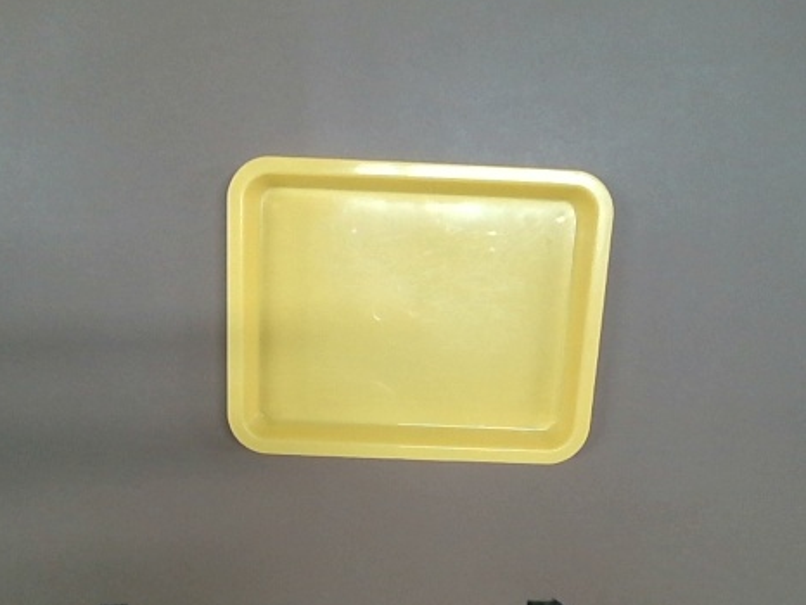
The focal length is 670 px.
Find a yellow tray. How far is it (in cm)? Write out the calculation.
Position in the image: (414, 303)
Edge pixels: (229, 303), (601, 319)
Apparent size = √((601 - 229)² + (319 - 303)²) = 372 px
True size ≈ 33.3 cm
Depth = focal length · true size / apparent size = 670 · 33.3 / 372 = 60.0 cm
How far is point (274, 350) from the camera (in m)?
0.628
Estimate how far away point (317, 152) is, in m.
0.591
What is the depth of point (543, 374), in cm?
63.3
